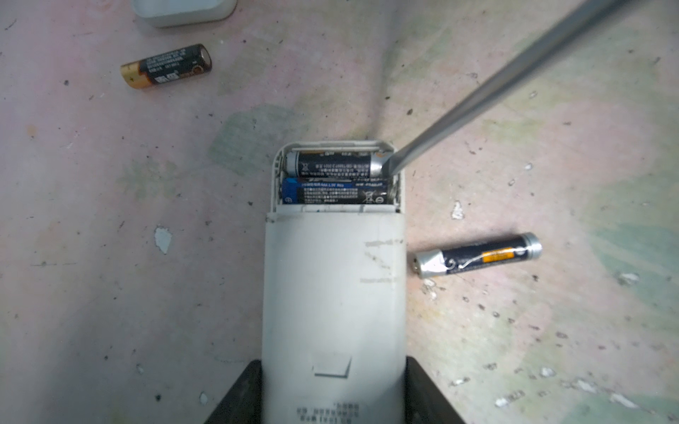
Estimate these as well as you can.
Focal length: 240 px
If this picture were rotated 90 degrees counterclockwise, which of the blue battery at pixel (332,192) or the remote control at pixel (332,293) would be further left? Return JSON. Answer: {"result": "the blue battery"}
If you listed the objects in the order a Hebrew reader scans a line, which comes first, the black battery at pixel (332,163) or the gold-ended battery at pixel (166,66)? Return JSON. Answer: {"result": "the black battery"}
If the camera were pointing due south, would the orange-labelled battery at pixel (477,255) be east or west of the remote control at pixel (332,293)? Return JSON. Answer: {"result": "west"}
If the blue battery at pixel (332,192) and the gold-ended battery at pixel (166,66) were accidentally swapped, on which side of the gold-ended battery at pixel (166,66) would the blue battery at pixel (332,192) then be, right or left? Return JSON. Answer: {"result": "left"}
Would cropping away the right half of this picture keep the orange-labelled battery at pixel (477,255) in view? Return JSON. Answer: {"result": "no"}
